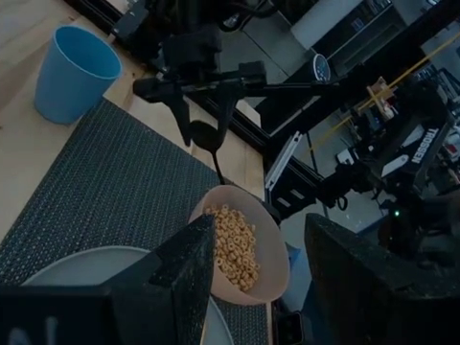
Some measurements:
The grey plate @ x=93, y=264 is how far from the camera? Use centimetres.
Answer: Around 32.1 centimetres.
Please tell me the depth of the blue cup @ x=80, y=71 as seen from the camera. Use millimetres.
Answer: The camera is 330 millimetres from the blue cup @ x=80, y=71.
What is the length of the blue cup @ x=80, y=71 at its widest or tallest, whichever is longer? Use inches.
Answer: It measures roughly 4.6 inches.
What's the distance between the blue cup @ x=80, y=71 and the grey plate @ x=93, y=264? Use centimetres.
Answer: roughly 20.6 centimetres
